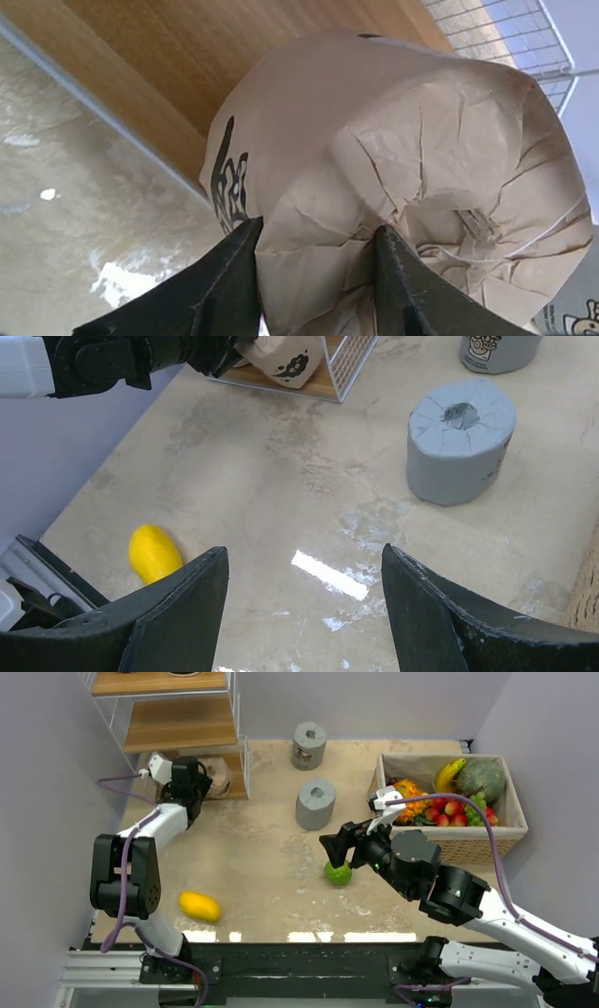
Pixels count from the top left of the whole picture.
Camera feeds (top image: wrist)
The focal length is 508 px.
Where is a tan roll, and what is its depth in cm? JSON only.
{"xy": [424, 165], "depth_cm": 12.9}
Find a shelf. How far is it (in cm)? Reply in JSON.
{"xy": [255, 3], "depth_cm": 25.4}
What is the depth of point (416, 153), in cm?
12.7
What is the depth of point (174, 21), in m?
0.228
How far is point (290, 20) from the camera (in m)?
0.266
